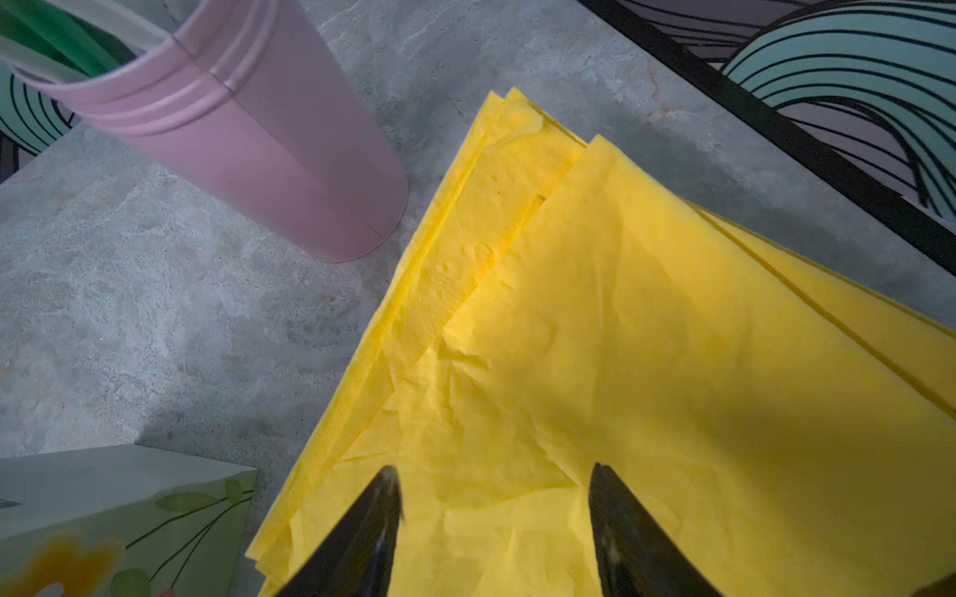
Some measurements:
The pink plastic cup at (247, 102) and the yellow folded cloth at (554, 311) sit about 5.9 in from each other.
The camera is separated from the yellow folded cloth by 5.6 in.
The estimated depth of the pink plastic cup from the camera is 5.4 in.
